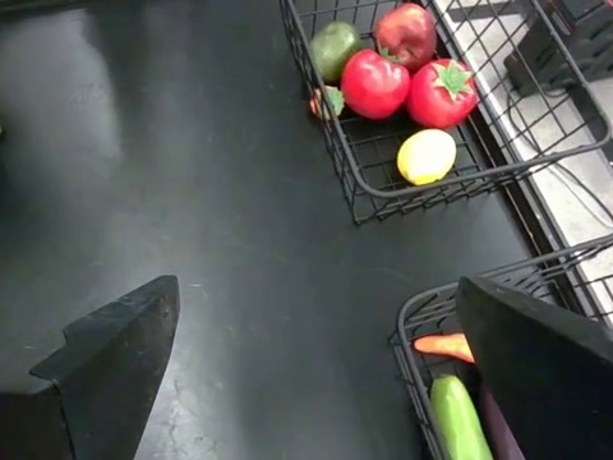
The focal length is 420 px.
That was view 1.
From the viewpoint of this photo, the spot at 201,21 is 488 mm away.
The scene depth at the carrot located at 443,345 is 365 mm.
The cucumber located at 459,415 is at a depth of 329 mm.
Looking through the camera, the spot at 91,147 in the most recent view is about 415 mm away.
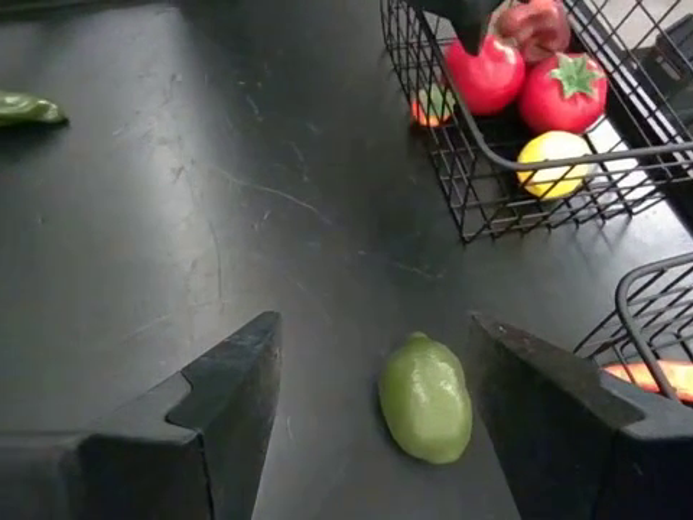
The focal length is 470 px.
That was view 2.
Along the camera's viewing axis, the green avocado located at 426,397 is 271 mm out.
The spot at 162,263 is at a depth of 344 mm.
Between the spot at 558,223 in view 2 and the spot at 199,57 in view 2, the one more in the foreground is the spot at 558,223 in view 2.
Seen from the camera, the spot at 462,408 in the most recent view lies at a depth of 272 mm.
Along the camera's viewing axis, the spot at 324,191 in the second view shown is 385 mm out.
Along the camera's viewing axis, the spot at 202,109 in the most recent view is 417 mm out.
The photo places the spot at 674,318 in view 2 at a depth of 348 mm.
